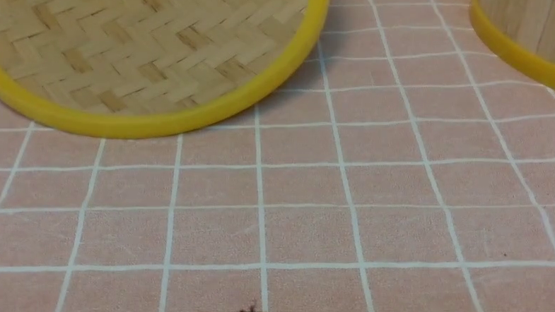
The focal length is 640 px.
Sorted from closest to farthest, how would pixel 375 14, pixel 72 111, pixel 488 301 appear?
1. pixel 488 301
2. pixel 72 111
3. pixel 375 14

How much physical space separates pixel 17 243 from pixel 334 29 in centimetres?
29.4

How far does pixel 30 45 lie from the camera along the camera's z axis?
0.440 meters

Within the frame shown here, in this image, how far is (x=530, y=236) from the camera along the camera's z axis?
0.334m

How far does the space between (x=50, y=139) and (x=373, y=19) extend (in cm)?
26.7

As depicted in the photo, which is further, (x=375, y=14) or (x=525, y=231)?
(x=375, y=14)

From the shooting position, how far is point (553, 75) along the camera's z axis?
1.440ft

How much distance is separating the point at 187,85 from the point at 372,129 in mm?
124

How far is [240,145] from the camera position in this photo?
389 mm

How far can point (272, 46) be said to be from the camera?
43.9 centimetres

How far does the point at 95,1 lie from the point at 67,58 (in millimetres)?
63

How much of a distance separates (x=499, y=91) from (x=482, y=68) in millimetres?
30

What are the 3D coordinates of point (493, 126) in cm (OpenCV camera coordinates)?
(13.1, -1.7, 40.9)

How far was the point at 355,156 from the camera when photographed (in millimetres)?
384

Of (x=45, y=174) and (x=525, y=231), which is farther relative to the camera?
(x=45, y=174)

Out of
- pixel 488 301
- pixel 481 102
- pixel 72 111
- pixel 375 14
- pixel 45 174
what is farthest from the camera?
pixel 375 14

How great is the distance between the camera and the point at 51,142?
0.386m

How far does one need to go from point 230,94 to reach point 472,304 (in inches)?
7.58

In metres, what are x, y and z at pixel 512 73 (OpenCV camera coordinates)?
(0.159, -0.056, 0.457)

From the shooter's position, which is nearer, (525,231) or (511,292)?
(511,292)

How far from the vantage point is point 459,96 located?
43.3 centimetres

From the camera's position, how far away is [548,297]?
303 millimetres

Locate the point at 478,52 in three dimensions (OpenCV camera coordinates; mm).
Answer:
(141, -73, 477)
